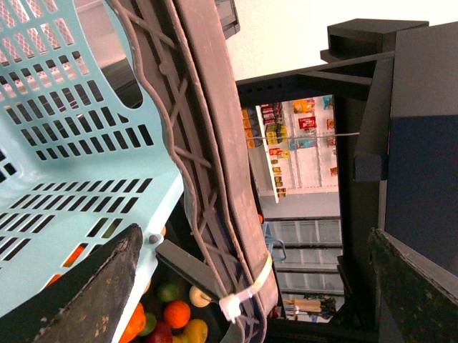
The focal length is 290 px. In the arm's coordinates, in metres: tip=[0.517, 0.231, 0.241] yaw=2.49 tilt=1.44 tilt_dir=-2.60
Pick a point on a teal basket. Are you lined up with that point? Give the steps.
Teal basket: pixel (88, 169)
Going straight down, the gripper lands at: (248, 234)
Gap right in the image: about 0.105 m (measured in the arm's xy plane; from this camera angle, the point appears left of the landing spot)
Gap up in the image: about 0.159 m
Image right, in the arm's axes = (cos(yaw), sin(yaw)) = (cos(2.49), sin(2.49)) = (-0.795, 0.606)
Image up, in the arm's axes = (-sin(yaw), cos(yaw)) = (-0.606, -0.795)
Move = gap right * image right + gap up * image up = 0.105 * (-0.795, 0.606) + 0.159 * (-0.606, -0.795) = (-0.180, -0.063) m
New position = tip + move = (0.517, 0.231) + (-0.180, -0.063) = (0.337, 0.168) m
Distance to move = sqrt((-0.180)^2 + (-0.063)^2) = 0.191 m
Lined up (within 0.02 m)? 0.191 >= 0.02, so no
